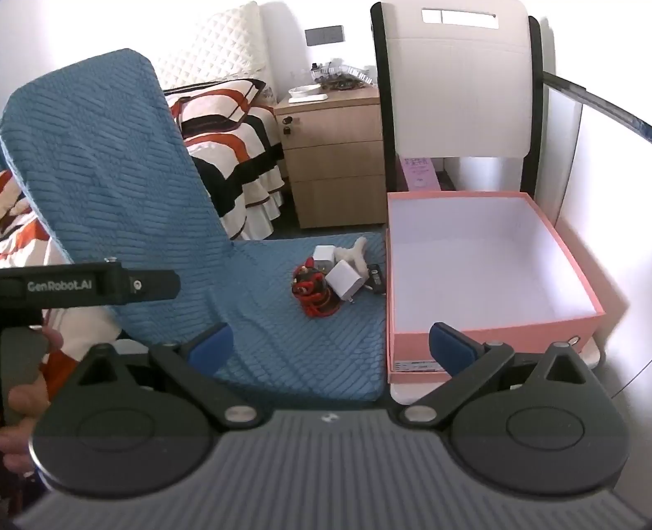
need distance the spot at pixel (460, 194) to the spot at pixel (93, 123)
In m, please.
0.682 metres
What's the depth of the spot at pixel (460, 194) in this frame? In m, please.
0.549 metres
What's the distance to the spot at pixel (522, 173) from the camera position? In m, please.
0.535 metres
